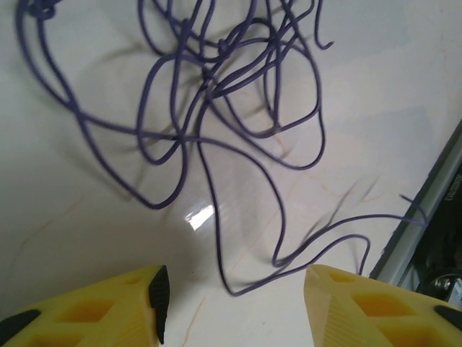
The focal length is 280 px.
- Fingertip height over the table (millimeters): 23
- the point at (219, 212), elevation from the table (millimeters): 0
